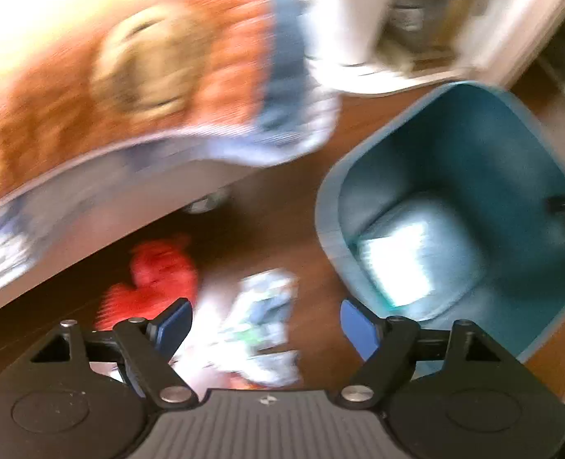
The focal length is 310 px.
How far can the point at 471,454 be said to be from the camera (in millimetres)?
36

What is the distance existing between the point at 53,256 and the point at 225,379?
27.6 cm

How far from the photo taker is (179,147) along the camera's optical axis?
19.7 cm

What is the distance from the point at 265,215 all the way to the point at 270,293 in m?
0.130

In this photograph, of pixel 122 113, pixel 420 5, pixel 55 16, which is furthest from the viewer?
pixel 420 5

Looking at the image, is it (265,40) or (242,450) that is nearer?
(242,450)

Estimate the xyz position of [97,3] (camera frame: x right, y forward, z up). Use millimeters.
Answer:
(-88, 97, 110)

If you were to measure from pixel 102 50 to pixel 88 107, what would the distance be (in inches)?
1.26

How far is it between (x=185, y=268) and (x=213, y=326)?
92 millimetres

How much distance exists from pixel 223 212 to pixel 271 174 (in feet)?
0.357

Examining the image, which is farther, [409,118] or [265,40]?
[409,118]

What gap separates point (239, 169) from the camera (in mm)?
292

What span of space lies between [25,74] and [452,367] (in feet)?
0.656

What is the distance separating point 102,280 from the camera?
0.403m

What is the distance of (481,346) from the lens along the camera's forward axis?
0.251 feet

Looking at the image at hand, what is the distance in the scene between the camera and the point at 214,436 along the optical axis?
0.152 feet

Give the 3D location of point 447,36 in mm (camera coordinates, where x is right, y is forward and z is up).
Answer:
(449, 610, 514)

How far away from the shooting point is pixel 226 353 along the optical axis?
0.382m

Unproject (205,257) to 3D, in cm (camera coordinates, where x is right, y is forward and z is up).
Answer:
(-11.4, 44.5, -4.2)

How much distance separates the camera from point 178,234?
1.480ft

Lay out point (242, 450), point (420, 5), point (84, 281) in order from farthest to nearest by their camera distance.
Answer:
point (420, 5)
point (84, 281)
point (242, 450)

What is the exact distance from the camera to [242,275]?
0.443m

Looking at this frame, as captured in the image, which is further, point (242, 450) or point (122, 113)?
point (122, 113)
